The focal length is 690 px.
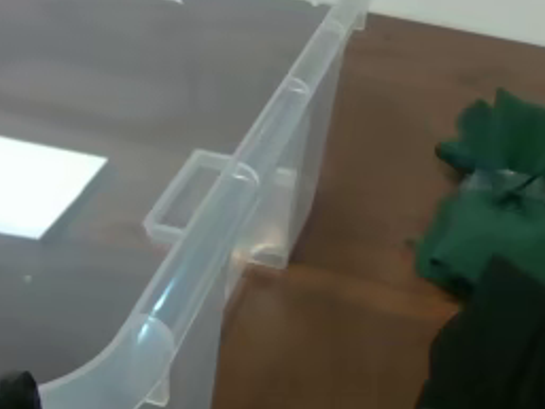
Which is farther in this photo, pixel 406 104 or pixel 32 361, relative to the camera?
pixel 406 104

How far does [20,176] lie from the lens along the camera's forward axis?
1.268 feet

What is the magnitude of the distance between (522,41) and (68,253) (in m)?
0.435

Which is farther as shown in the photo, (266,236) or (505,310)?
(266,236)

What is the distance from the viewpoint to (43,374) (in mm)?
292

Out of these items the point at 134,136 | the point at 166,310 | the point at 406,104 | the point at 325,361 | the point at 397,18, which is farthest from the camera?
the point at 397,18

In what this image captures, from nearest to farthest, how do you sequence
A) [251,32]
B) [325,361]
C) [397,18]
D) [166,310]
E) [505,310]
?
[166,310]
[505,310]
[325,361]
[251,32]
[397,18]

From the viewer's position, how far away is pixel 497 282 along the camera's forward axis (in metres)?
0.275

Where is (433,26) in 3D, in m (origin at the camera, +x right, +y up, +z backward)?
(0.146, 0.161, -0.603)

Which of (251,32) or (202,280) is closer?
(202,280)

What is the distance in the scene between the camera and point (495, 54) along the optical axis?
0.565 metres

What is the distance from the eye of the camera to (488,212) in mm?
317

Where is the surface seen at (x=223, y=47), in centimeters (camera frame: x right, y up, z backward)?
(-2.5, 8.4, -37.4)

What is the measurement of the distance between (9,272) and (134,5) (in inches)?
5.93

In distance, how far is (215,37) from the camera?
37.3 cm

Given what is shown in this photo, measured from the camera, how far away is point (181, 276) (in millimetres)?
161

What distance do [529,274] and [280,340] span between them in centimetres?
11.6

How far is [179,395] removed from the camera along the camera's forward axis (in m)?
0.229

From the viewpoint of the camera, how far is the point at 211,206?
0.179 metres

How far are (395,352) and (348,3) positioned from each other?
6.23 inches

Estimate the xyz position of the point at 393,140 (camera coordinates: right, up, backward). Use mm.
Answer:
(82, 43, -455)

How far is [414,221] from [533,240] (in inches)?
3.78

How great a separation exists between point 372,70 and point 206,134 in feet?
0.595
